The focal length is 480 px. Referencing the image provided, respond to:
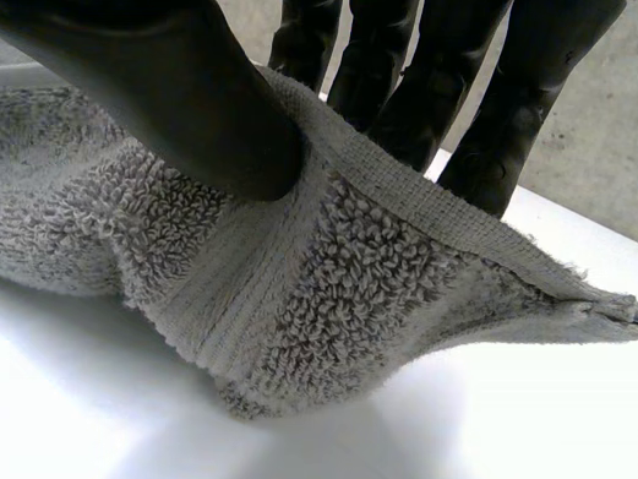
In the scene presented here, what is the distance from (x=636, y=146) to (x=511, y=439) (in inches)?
18.08

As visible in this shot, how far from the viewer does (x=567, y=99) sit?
588 mm

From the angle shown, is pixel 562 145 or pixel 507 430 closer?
pixel 507 430

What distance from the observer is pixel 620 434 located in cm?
28.5

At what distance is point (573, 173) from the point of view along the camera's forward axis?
1.986 ft

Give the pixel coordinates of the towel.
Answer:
(299, 279)

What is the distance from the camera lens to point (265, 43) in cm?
79.6

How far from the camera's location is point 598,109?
22.56 inches

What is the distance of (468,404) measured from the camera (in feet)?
0.89

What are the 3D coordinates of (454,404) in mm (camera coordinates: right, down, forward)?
(76, 92, 269)

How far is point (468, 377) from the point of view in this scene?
0.950 feet

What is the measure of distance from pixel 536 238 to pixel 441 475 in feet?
1.10

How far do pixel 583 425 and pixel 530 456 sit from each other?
52 millimetres

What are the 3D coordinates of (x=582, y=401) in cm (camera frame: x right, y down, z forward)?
(16.5, 10.1, 30.0)

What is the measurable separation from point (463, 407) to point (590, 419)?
0.09m

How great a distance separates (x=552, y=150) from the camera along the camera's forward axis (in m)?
0.61

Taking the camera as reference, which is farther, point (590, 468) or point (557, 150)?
point (557, 150)
